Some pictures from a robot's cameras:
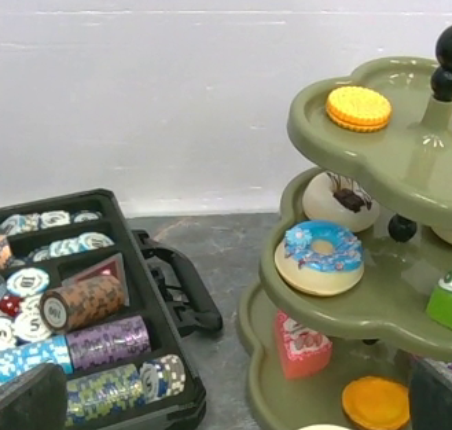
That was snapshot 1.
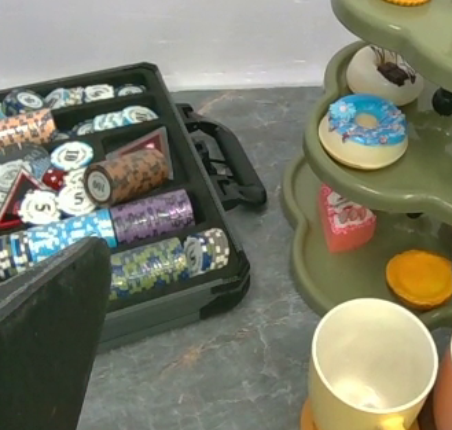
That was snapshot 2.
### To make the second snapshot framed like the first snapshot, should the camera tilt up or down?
up

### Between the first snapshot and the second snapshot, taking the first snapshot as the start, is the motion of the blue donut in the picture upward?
yes

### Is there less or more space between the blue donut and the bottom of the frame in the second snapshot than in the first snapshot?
more

